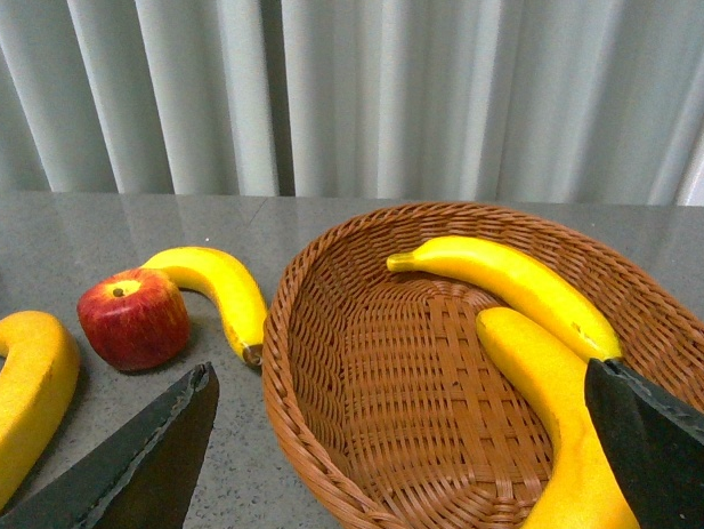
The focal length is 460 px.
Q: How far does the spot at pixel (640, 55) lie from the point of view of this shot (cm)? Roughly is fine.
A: 55 cm
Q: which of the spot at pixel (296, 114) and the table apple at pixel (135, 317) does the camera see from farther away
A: the spot at pixel (296, 114)
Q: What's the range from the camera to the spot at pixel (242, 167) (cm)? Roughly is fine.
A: 64 cm
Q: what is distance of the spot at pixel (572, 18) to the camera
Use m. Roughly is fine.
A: 0.53 m
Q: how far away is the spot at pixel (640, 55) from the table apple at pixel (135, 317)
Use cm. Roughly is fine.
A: 62 cm
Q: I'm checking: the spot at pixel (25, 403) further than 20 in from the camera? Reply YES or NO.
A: NO
